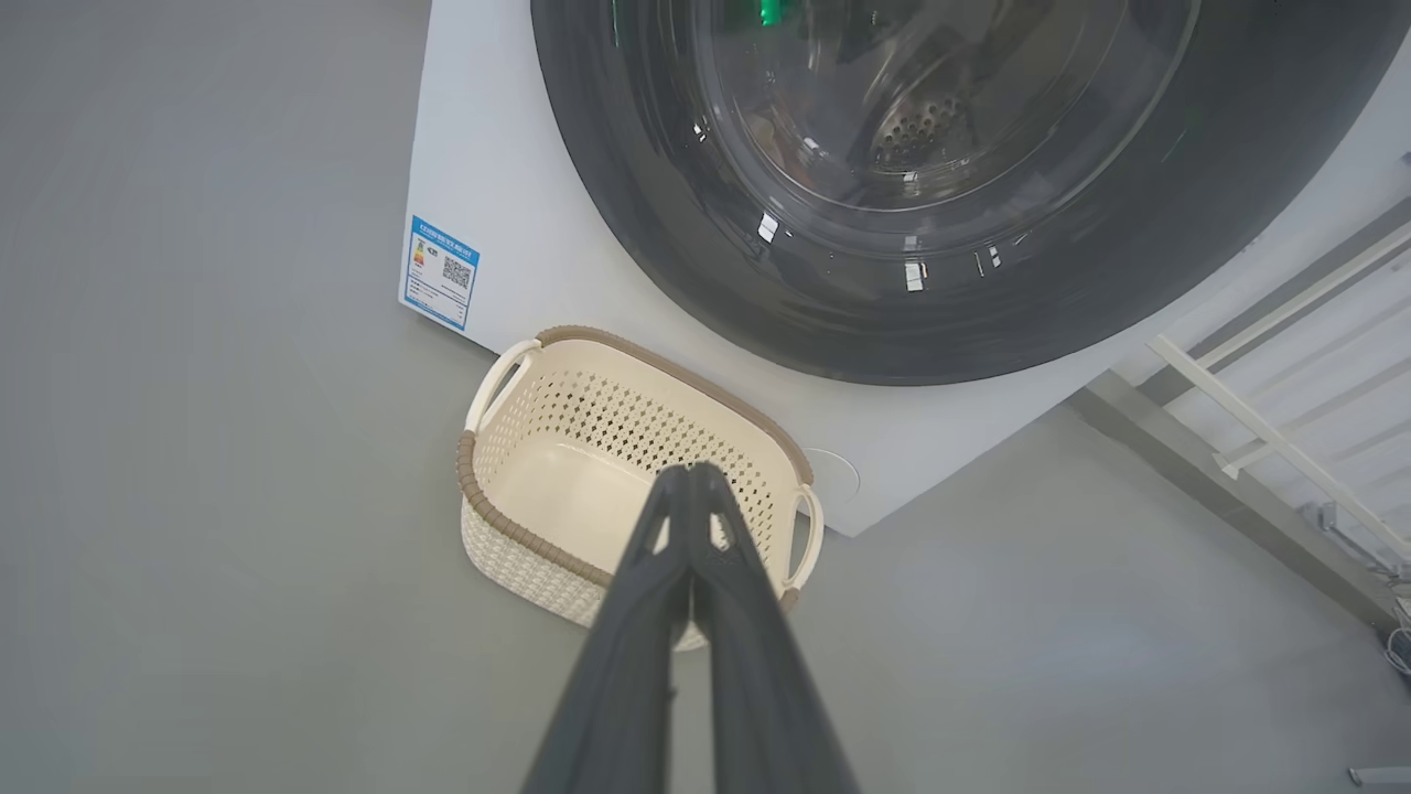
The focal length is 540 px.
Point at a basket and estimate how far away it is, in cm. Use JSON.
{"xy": [600, 415], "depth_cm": 51.4}
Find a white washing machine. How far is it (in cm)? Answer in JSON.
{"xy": [889, 202], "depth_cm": 37.5}
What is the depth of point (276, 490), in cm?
38.0
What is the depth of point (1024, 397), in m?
0.46
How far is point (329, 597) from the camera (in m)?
0.36
